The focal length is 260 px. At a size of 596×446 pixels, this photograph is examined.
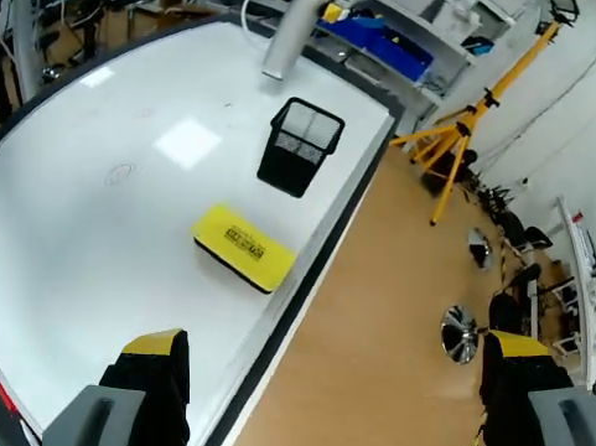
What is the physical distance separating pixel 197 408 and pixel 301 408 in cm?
88.7

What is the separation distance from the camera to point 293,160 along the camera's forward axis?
0.308m

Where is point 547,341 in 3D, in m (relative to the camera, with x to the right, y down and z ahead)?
(2.352, 1.188, 1.450)

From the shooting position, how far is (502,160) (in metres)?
1.908

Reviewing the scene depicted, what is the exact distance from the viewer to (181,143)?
0.341 meters

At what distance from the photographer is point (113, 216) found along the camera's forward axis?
0.851ft

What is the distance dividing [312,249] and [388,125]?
38.6 centimetres

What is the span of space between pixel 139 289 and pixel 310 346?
36.56 inches

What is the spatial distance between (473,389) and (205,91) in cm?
188.1

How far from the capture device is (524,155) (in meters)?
1.731

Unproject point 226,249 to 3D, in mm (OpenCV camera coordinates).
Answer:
(-75, 27, 265)

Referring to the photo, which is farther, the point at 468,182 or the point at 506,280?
the point at 468,182

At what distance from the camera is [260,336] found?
255 millimetres

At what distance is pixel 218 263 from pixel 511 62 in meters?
2.437

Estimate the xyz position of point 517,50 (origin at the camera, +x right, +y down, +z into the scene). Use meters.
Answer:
(1.674, -1.419, 1.166)

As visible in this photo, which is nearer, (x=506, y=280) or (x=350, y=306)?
(x=350, y=306)

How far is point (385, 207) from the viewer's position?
1556mm

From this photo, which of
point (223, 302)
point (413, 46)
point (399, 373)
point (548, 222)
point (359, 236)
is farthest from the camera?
point (548, 222)

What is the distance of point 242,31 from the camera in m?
0.580

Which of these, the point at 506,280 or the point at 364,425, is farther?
the point at 506,280

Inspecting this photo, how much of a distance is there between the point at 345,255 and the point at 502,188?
6.939ft

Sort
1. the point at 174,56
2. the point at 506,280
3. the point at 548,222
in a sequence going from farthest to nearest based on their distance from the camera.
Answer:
the point at 548,222, the point at 506,280, the point at 174,56

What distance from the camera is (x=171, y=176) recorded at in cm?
31.1
